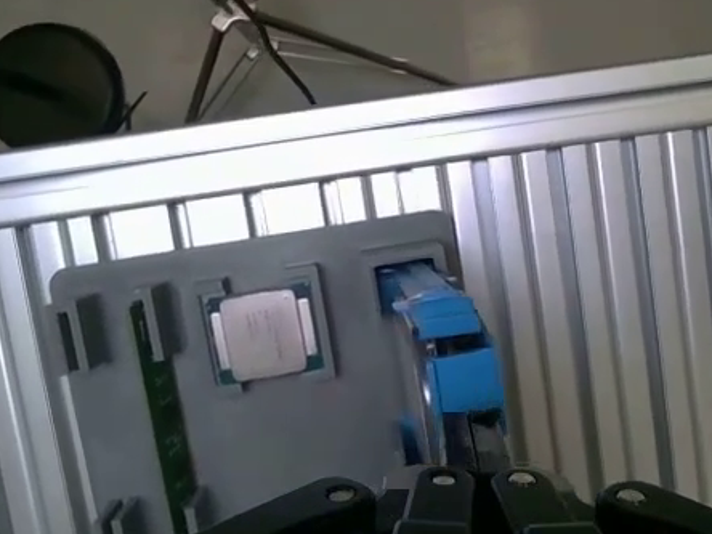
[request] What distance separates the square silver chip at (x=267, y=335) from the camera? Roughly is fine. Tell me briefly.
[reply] About 33 cm.
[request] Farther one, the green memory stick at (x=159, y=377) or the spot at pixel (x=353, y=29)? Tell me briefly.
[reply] The spot at pixel (x=353, y=29), it's more distant.
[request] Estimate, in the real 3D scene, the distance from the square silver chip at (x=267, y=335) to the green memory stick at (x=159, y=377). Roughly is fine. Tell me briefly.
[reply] Best guess: 6 cm.
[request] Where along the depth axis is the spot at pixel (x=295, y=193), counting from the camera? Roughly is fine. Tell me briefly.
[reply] About 34 cm from the camera.
